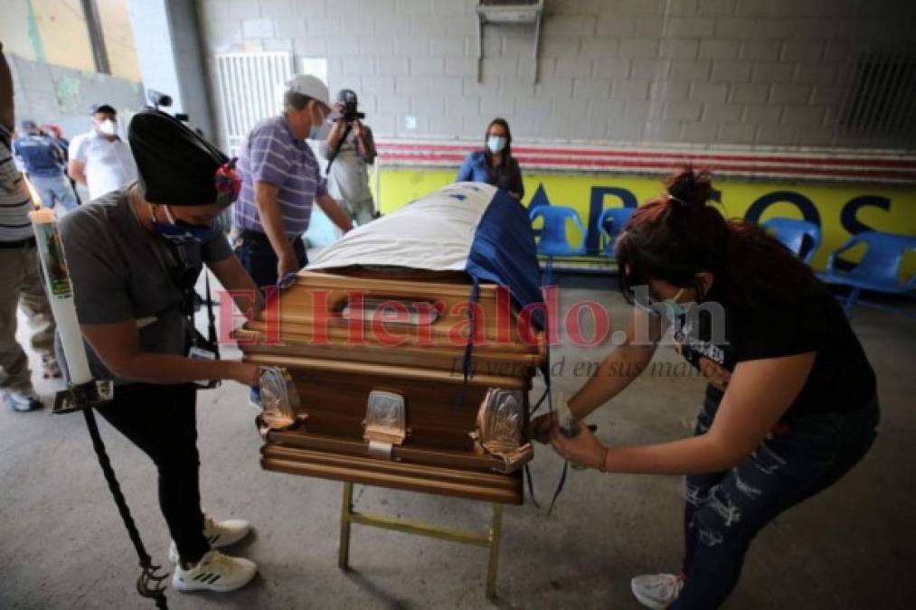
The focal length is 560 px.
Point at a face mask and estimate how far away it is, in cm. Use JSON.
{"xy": [182, 229], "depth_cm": 141.7}
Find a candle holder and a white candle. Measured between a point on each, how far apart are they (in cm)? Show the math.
Candle holder: pixel (83, 396), depth ≈ 105.0 cm
White candle: pixel (60, 294), depth ≈ 102.0 cm
Difference across the image ≈ 19.1 cm
Depth difference = 105.0 − 102.0 = 3.0 cm
Straight-line distance = √(difference across the image² + depth difference²) = √(19.1² + 3.0²) = 19.3 cm
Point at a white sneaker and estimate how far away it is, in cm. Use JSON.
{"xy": [214, 573], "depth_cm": 180.4}
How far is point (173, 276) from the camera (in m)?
1.517
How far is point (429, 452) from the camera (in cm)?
136.8
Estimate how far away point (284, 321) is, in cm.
137.7
